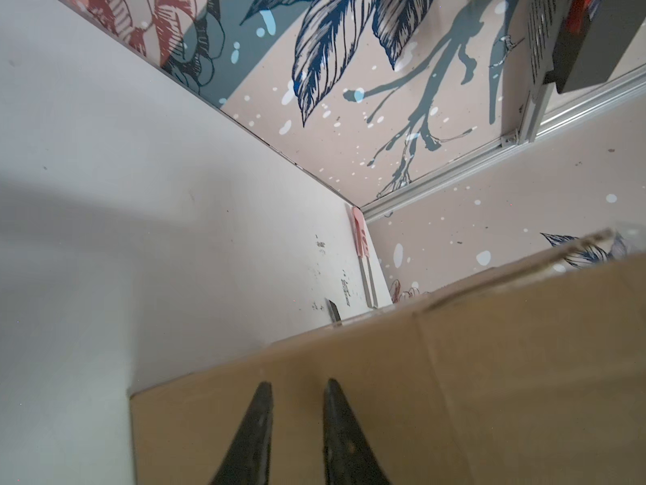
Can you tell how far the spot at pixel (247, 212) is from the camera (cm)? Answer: ~31.6 cm.
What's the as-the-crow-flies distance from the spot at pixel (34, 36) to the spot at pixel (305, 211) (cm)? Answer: ~34.9 cm.
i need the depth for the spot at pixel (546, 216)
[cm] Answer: ~67.0 cm.
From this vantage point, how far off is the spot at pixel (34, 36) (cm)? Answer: ~16.8 cm.
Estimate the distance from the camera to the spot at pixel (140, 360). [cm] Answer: ~16.1 cm.
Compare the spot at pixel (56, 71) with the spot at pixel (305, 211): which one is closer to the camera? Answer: The spot at pixel (56, 71).
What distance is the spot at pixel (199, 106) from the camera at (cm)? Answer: ~30.5 cm.
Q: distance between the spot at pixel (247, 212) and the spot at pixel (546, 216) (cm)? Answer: ~69.1 cm.
